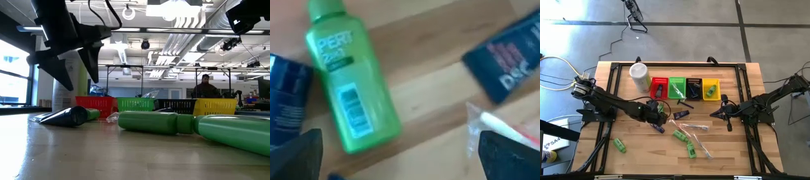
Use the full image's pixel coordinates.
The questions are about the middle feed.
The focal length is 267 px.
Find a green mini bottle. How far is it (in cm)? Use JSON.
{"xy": [350, 70], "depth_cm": 15.2}
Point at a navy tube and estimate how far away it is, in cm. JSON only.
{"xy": [531, 44], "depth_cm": 19.1}
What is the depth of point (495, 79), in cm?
19.3
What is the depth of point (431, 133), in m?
0.185
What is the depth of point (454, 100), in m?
0.191
